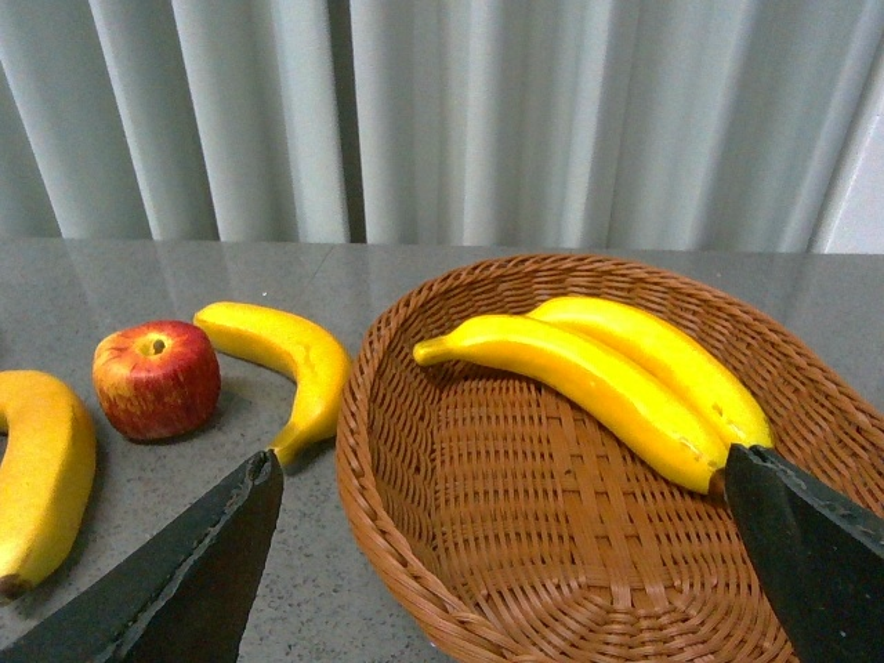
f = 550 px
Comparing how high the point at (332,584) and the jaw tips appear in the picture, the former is lower.
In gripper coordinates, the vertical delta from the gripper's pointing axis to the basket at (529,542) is 14.8 centimeters down.
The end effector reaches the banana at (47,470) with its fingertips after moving 20.7 centimeters left, 12.5 centimeters down and 12.7 centimeters forward.
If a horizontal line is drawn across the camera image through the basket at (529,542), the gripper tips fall above it.
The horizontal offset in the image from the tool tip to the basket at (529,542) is 3.3 centimeters right.
